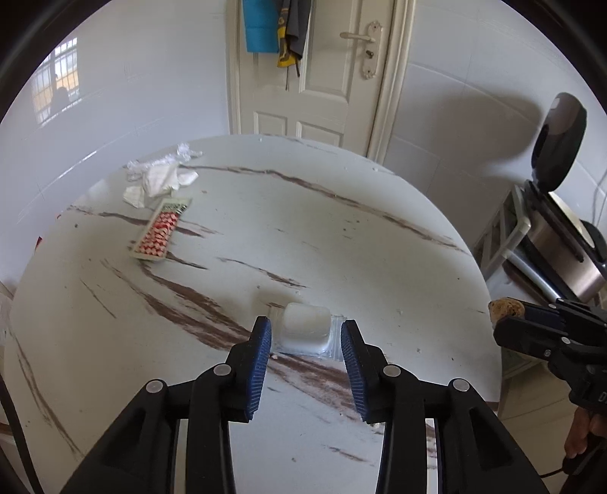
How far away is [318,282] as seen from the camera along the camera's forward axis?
188 millimetres

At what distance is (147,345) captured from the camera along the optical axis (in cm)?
14.2

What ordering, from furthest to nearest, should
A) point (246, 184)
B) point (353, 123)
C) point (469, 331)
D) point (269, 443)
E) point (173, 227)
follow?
point (353, 123)
point (246, 184)
point (173, 227)
point (469, 331)
point (269, 443)

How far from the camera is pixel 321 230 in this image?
0.225 metres

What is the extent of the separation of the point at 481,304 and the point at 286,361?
0.184 m

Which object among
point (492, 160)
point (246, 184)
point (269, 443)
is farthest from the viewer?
point (492, 160)

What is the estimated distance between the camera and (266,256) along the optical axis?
20.2 cm

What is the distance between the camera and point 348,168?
305 millimetres

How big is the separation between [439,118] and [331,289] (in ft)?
2.526

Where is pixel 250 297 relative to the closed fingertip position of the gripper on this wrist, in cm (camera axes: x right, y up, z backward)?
(-4.0, 0.6, -4.5)

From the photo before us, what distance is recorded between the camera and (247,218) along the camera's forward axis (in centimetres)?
23.1

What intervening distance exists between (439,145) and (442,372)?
79.7 centimetres

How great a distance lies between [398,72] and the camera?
56.4 cm

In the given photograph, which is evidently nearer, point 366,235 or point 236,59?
point 366,235

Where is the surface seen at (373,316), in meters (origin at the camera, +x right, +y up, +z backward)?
(0.052, -0.043, -0.171)

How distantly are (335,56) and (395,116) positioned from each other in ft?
1.154

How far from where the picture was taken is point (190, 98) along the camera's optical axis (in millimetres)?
1017

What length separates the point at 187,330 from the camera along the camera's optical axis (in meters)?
0.154

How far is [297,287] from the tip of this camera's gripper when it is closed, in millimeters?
55

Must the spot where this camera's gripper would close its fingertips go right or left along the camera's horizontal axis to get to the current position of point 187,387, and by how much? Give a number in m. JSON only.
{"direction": "left", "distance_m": 0.043}

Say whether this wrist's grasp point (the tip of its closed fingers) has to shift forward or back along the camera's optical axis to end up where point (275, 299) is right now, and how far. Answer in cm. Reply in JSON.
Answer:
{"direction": "forward", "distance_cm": 4.6}

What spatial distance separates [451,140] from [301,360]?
0.826 meters

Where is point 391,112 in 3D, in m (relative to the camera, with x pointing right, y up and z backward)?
(0.316, 0.531, -0.696)

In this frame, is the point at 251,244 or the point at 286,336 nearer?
the point at 286,336

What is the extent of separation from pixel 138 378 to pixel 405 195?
1.092 feet

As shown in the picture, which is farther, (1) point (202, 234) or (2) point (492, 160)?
(2) point (492, 160)

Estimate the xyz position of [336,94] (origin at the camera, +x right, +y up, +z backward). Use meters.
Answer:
(0.137, 0.683, -0.807)
